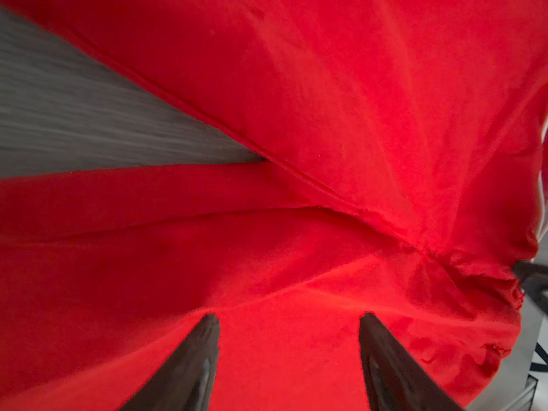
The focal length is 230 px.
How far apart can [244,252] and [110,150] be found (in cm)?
7.4

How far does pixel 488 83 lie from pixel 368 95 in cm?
14.1

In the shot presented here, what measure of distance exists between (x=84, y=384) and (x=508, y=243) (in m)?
0.34

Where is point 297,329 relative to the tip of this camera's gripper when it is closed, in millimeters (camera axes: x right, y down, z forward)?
(11, 29, 58)

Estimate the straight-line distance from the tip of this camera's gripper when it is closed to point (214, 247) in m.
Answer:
0.05

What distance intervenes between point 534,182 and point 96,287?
36.3 cm

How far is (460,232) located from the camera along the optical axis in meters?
0.22

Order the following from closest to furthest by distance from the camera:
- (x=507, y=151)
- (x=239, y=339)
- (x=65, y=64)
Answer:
(x=65, y=64) → (x=239, y=339) → (x=507, y=151)

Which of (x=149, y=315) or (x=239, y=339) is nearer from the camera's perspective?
(x=149, y=315)

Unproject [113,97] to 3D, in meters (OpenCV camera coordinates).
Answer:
(-0.066, -0.042, 0.097)

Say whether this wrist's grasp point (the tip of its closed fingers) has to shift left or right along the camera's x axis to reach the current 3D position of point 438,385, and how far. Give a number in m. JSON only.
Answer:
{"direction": "right", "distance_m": 0.038}

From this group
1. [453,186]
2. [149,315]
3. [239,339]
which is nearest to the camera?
[149,315]

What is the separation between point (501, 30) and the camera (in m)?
0.16

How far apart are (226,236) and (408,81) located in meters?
0.14

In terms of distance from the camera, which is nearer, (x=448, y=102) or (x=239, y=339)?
(x=239, y=339)

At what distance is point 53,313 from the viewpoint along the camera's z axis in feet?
0.33

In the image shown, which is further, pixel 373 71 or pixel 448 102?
pixel 448 102

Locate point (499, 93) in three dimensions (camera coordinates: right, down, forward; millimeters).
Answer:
(198, -92, 187)

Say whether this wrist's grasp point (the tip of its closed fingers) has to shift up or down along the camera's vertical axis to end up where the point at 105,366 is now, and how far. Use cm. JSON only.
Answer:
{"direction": "down", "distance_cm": 2.0}

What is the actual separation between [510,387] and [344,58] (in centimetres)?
67.1

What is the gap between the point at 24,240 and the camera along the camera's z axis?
96 mm

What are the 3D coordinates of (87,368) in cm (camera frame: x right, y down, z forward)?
(-8.0, 6.6, 10.6)

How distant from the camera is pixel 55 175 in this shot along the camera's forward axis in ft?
0.31

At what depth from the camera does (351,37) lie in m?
0.11

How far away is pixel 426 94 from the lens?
0.486ft

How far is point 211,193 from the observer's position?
0.394 feet

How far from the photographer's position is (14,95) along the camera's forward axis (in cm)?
8.6
